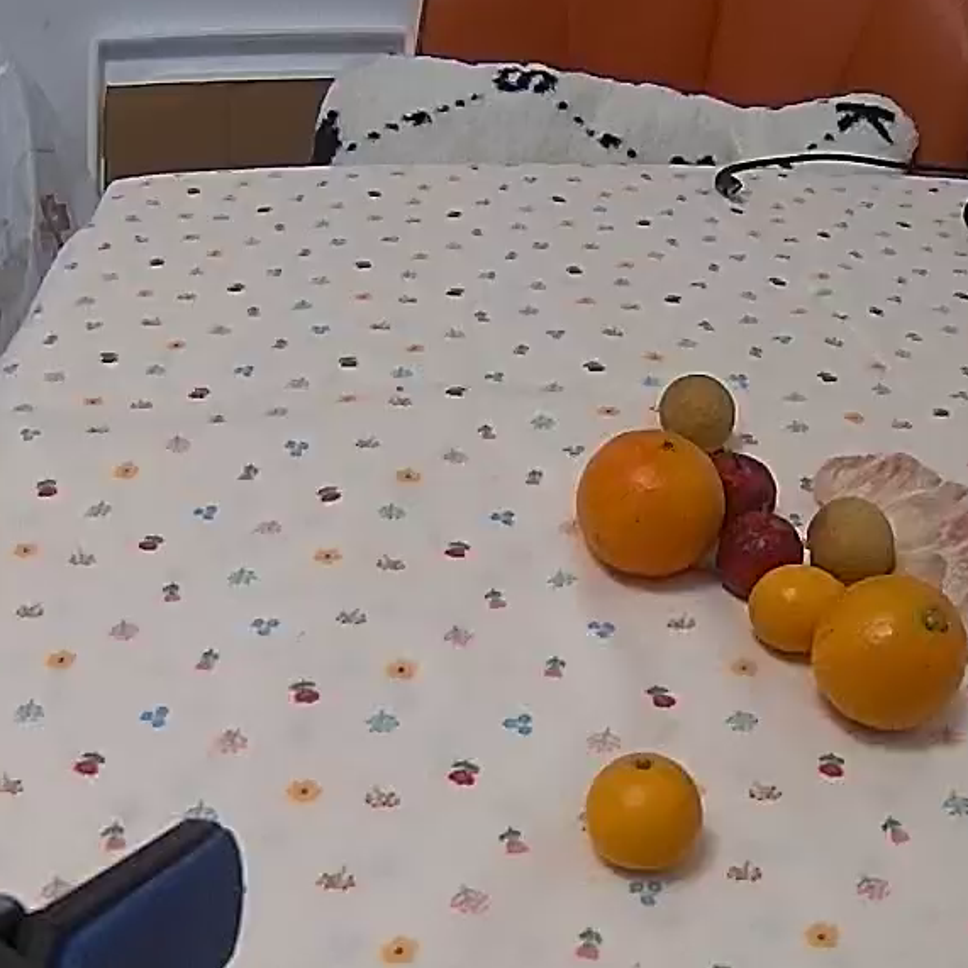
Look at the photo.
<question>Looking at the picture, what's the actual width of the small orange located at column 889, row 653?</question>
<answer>~39 mm</answer>
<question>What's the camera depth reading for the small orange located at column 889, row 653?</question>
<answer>~300 mm</answer>
